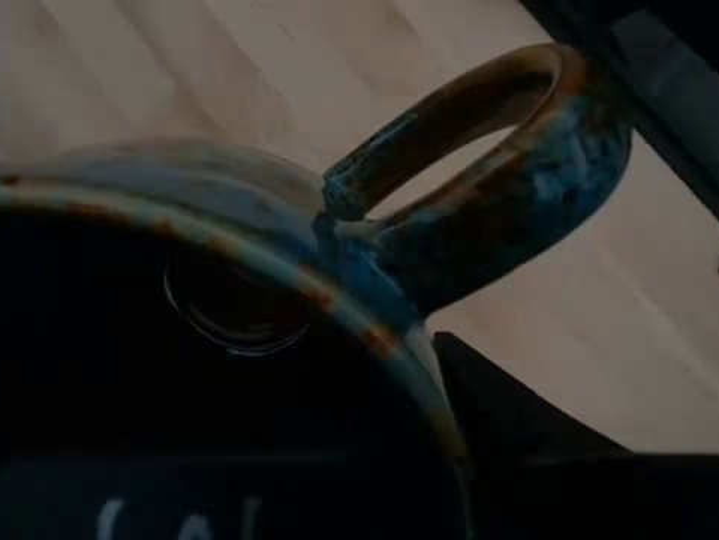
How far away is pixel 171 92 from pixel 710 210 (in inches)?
13.89

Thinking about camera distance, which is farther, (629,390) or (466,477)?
(629,390)

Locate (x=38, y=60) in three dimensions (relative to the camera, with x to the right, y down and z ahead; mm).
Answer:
(-233, -152, 356)

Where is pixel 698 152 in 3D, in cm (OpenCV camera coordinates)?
(20.0, -7.0, 27.9)

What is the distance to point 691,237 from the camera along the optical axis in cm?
27.8

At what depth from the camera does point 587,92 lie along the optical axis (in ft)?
0.229

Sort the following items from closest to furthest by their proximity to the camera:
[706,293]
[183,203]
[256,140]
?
[183,203]
[706,293]
[256,140]

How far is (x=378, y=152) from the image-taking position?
4.81 inches

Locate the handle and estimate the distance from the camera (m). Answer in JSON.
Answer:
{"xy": [520, 165], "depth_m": 0.069}

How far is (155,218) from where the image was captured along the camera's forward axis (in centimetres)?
6.0

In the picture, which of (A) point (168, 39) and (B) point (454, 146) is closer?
(B) point (454, 146)

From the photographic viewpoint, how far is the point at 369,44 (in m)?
0.315

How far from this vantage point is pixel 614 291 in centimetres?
28.4

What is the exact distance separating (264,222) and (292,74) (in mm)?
286

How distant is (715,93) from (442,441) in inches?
12.39

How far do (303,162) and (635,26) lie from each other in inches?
8.66

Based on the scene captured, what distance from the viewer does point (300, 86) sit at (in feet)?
1.055

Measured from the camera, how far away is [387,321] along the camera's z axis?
6.9cm
